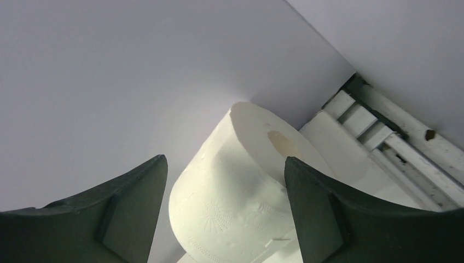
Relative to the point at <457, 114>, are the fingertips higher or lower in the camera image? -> lower
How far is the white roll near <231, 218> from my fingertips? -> approx. 3.5 centimetres
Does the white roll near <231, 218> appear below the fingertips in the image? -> yes
